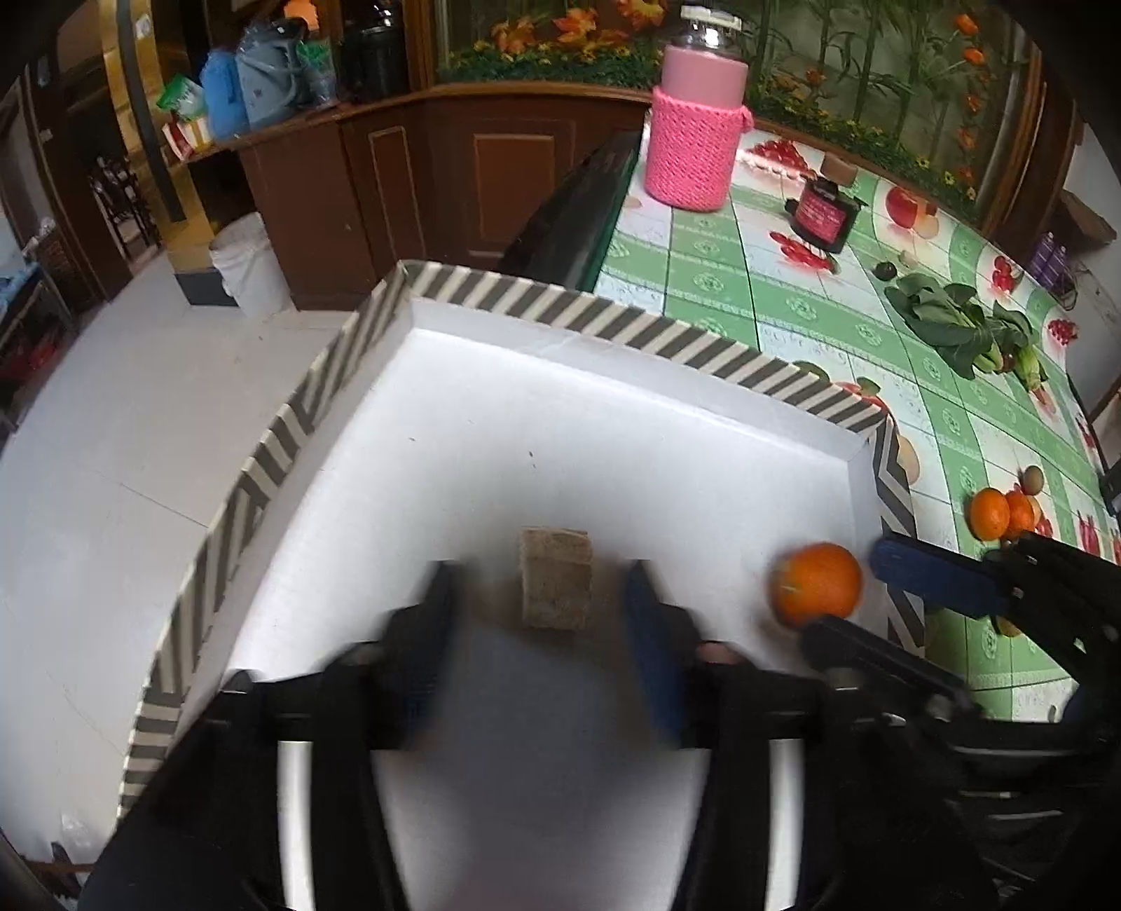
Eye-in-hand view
Could you work out how the brown block at x=556, y=586 must move to reach the striped tray at x=630, y=329, in terms of the camera's left/right, up/down and forward/back? (Unit: cm)
Answer:
3.1 to the right, then 8.3 up, then 5.5 forward
In this gripper camera view, is the brown block at x=556, y=586 narrow enough to fit between fingers that open to 3 centimetres? (Y/N)
Answer:
Y
